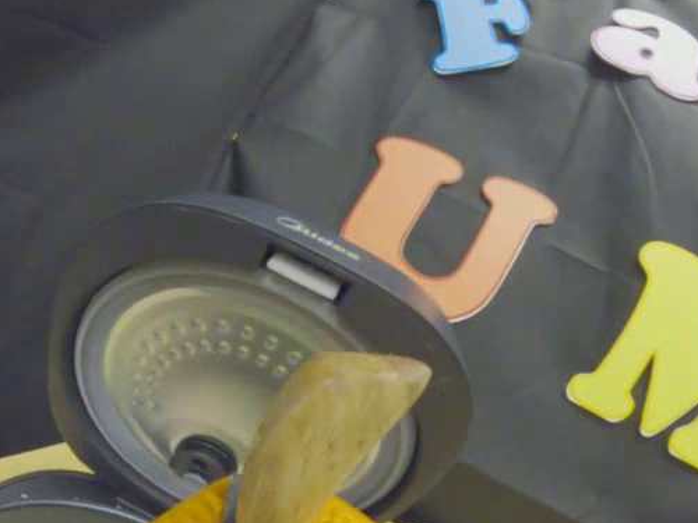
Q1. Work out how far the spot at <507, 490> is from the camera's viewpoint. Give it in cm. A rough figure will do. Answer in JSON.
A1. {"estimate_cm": 59}

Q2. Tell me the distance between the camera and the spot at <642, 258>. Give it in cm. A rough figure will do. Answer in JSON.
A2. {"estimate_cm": 61}

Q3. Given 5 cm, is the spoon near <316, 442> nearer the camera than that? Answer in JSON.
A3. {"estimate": false}

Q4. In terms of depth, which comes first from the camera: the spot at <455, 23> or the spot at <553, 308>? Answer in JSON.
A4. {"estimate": "spot at <553, 308>"}

